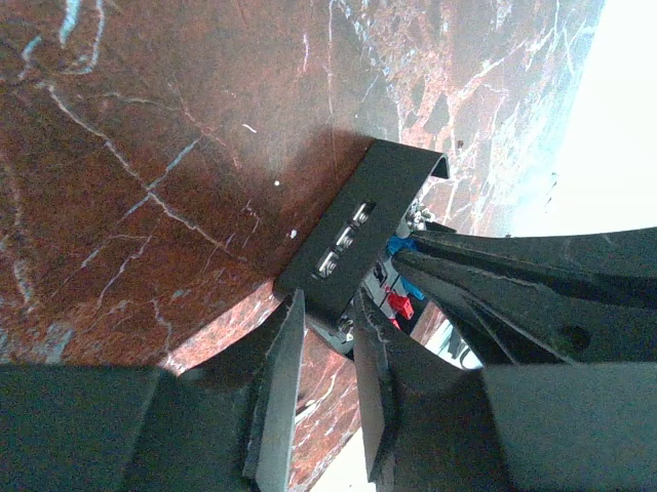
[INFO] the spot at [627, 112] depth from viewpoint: 56 cm
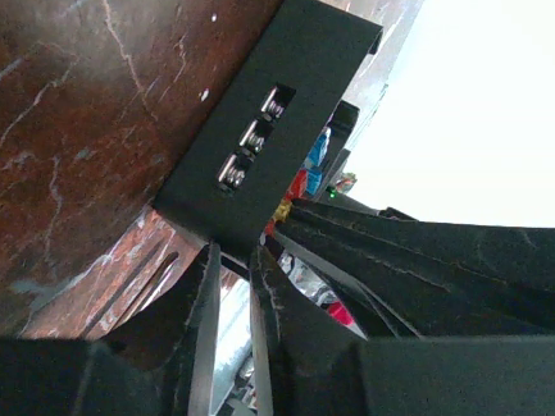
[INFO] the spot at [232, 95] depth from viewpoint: 15 cm
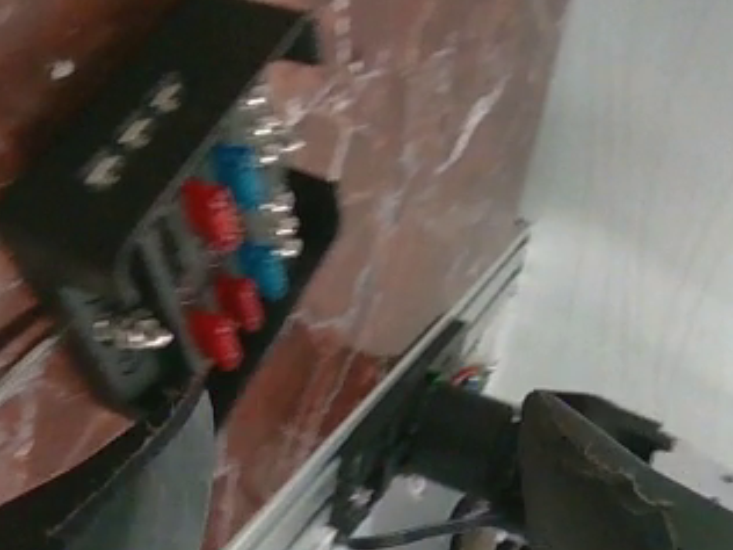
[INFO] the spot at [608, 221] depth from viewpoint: 79 cm
